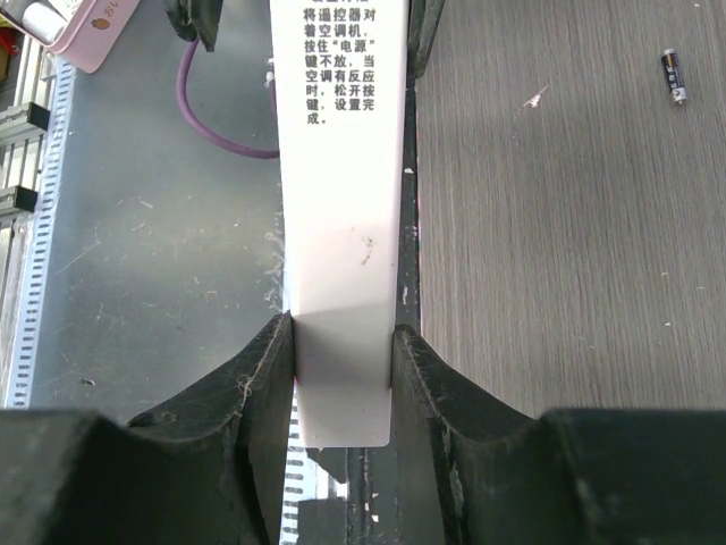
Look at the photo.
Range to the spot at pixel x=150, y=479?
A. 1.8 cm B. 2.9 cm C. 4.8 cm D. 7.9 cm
C
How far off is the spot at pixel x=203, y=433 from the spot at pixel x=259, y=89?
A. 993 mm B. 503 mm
B
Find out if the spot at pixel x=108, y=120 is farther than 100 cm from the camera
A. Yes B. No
B
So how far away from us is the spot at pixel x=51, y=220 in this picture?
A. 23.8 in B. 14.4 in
A
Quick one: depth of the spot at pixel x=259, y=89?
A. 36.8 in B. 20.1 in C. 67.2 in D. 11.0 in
B
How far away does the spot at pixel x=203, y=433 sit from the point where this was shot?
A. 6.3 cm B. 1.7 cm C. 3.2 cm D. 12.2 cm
A
